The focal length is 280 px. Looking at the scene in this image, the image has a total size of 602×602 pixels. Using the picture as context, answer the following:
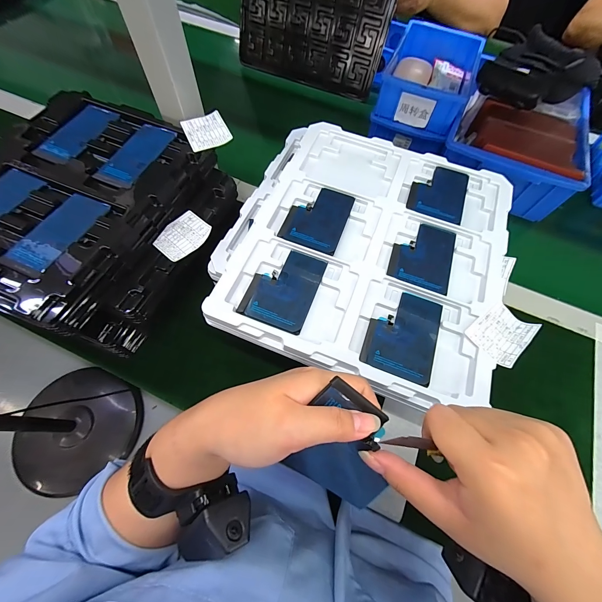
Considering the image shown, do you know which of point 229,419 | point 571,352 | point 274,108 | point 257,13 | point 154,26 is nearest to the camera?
point 229,419

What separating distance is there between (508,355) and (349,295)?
15.9 cm

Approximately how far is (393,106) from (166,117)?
34.3cm

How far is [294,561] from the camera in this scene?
0.739ft

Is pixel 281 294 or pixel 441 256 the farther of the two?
pixel 441 256

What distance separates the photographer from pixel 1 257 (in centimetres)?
27.0

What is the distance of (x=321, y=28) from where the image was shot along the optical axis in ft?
1.79

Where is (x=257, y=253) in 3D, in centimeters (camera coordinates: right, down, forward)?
(-4.7, -5.3, 31.2)

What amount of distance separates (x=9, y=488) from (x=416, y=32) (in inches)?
87.13

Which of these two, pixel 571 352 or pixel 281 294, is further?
pixel 571 352

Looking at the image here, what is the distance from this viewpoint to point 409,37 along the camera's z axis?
1.672 ft

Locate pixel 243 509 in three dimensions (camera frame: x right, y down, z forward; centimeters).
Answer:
(-4.0, 14.4, 19.5)

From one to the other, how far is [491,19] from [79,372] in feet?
5.26

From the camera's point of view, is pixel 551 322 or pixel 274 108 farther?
pixel 274 108

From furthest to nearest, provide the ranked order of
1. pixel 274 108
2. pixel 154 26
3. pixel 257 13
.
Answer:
1. pixel 274 108
2. pixel 257 13
3. pixel 154 26

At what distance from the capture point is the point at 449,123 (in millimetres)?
444

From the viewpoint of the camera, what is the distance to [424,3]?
0.65 meters

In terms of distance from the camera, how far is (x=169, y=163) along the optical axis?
0.33m

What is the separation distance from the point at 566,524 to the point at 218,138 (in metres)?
0.44

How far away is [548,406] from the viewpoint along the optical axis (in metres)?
0.34

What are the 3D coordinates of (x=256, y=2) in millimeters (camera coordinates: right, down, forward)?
(-89, -589, 560)

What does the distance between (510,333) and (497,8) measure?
0.90m

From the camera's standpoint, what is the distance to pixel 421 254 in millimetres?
327
